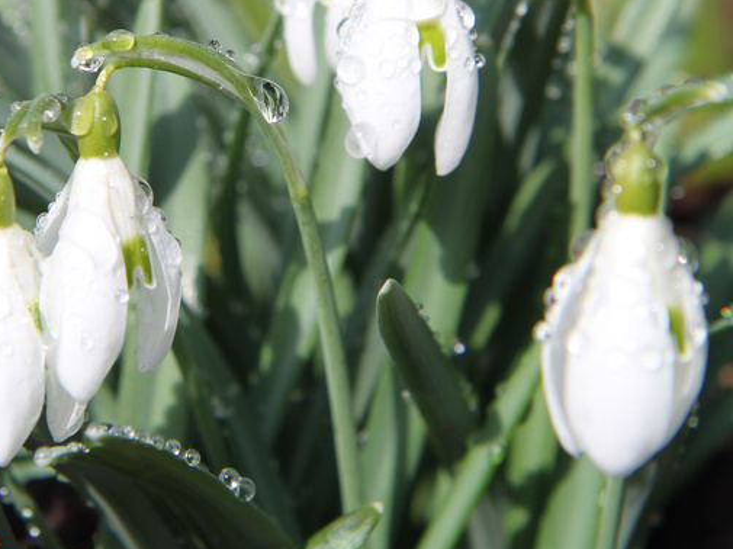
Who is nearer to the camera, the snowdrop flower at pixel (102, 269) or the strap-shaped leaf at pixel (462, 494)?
The snowdrop flower
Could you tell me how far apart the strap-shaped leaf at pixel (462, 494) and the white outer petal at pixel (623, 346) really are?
~3.6 centimeters
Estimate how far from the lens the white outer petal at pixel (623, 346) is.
~12.9 centimeters
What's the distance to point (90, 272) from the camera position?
~12.9 centimeters
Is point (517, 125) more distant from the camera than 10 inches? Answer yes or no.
No
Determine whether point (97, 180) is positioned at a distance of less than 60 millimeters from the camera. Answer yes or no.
No
